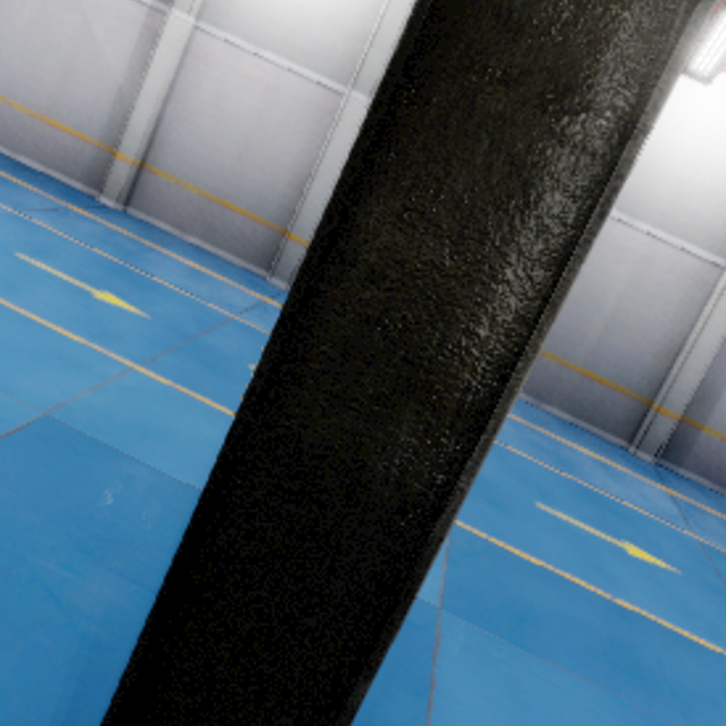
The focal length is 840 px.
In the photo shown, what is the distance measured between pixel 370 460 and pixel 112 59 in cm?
1730

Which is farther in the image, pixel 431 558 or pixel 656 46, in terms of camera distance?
pixel 431 558

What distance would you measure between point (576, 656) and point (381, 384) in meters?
7.26

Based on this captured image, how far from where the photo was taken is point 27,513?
632cm

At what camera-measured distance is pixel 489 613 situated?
7.98m

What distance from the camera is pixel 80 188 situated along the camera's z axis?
17.4 metres

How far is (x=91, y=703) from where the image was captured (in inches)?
194

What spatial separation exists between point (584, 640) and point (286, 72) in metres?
12.2

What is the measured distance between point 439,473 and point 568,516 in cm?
1057

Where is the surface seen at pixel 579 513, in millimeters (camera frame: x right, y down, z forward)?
(3023, 2053, 11845)

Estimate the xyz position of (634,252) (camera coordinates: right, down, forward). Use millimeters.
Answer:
(5251, -2175, 16085)

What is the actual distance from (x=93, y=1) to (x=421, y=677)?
15.1m

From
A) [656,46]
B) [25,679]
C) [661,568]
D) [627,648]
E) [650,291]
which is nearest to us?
[656,46]

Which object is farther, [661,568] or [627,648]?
[661,568]

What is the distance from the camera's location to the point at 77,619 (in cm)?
551

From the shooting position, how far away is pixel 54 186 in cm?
1675

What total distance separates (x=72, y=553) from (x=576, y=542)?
6.68 metres

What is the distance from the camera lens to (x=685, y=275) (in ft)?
52.6

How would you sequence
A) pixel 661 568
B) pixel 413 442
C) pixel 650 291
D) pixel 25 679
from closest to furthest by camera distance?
pixel 413 442 → pixel 25 679 → pixel 661 568 → pixel 650 291

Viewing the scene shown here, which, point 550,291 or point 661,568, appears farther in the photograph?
point 661,568

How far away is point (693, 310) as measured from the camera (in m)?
16.2

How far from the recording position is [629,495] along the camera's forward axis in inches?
545

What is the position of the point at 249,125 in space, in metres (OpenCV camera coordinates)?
(-2.25, -4.79, 16.64)
